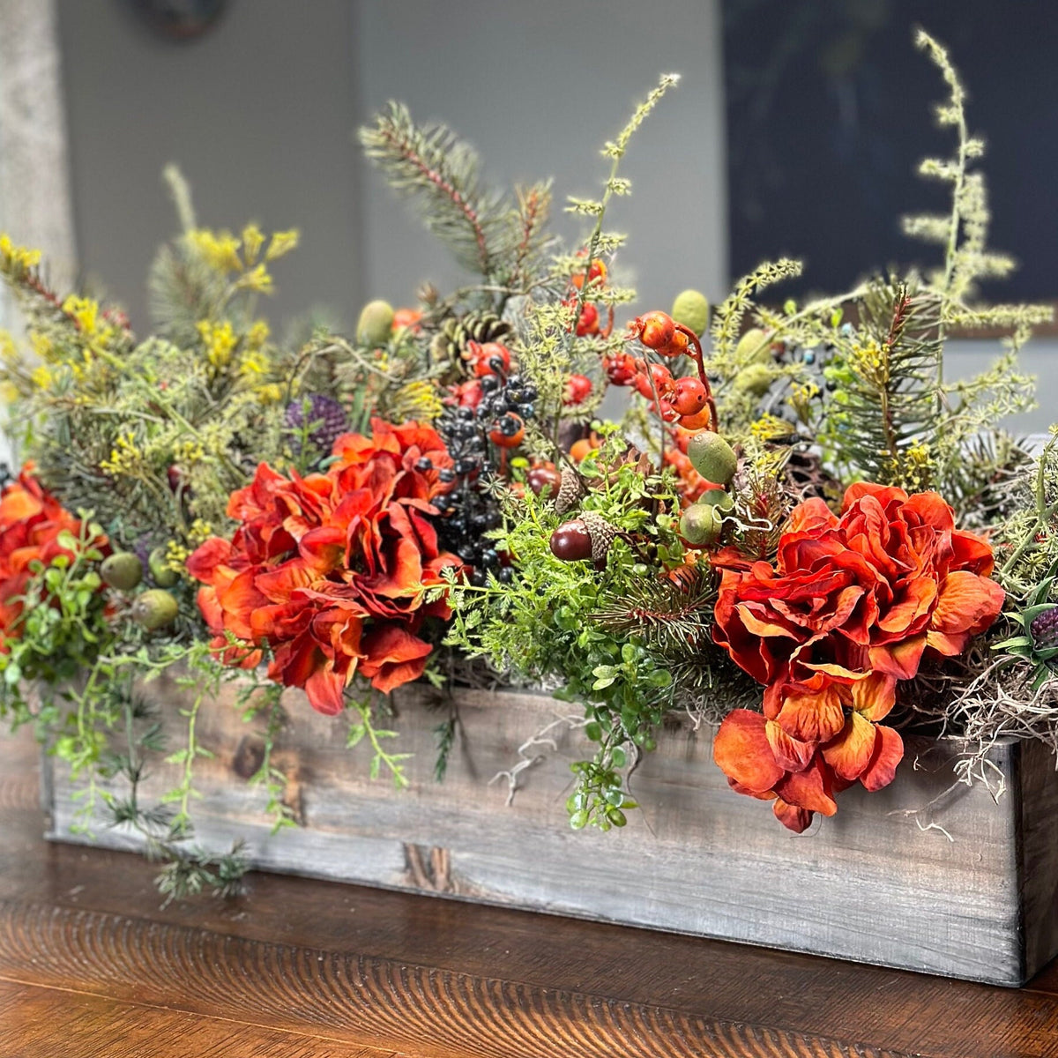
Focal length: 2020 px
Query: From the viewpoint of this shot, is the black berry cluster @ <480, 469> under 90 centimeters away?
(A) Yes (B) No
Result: (B)
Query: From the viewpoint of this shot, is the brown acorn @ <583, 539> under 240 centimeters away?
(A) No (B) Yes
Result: (B)
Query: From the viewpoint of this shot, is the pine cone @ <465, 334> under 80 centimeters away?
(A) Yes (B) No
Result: (B)
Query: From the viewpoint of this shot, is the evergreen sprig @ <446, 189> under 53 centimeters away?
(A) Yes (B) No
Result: (B)
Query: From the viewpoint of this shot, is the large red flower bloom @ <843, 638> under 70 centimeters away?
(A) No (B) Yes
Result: (A)
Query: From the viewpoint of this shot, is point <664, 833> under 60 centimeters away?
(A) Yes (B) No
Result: (B)
